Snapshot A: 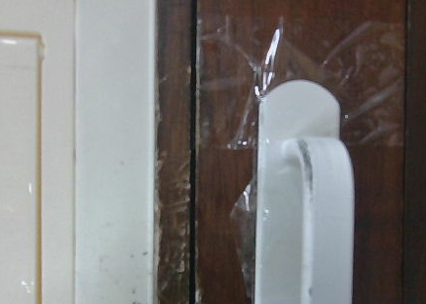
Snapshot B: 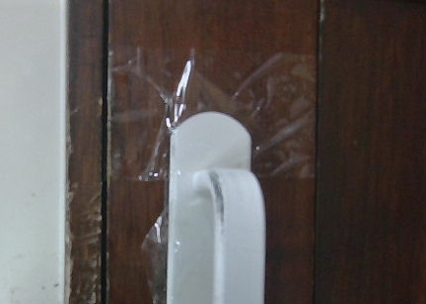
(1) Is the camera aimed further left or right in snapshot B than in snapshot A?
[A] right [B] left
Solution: A
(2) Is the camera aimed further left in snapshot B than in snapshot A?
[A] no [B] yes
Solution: A
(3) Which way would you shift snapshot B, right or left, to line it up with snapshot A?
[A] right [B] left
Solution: A
